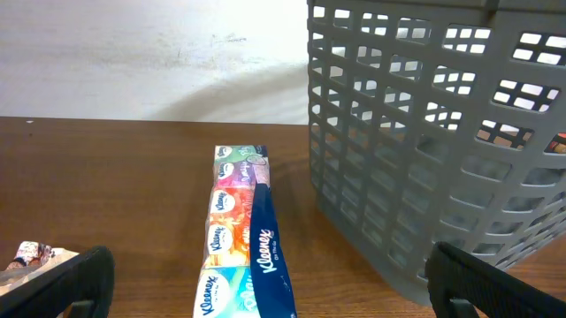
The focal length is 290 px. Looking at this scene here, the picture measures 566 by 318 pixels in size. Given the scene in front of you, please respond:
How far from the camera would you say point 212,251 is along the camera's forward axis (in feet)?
0.792

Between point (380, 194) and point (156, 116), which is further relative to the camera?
point (156, 116)

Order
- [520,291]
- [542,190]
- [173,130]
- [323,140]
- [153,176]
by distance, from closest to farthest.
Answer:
[520,291], [542,190], [323,140], [153,176], [173,130]

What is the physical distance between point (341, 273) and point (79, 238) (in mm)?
293

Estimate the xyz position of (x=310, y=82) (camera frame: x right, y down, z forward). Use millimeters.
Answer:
(28, -78, 290)

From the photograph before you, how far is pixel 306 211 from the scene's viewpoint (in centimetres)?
38.5

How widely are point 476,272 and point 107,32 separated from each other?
2.060 ft

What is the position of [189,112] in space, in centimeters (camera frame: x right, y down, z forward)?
(-19.6, -9.9, 60.1)

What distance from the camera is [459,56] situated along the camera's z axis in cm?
15.3

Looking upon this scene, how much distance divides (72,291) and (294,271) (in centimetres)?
25.1

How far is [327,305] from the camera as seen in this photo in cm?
27.0

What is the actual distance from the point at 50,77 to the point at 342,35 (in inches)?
23.18

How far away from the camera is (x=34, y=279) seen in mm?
67

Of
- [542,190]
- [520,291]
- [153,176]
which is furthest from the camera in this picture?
[153,176]

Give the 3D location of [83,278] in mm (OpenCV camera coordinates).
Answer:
(-55, 33, 78)

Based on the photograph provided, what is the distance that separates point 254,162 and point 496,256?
0.258 m

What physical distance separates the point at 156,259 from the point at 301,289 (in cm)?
15.5

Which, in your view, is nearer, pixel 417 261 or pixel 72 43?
pixel 417 261

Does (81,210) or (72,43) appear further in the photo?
(72,43)

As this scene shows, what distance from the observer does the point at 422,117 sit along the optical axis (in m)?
0.188

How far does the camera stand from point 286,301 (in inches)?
8.32

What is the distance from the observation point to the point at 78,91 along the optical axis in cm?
56.1

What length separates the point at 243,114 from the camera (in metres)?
0.612
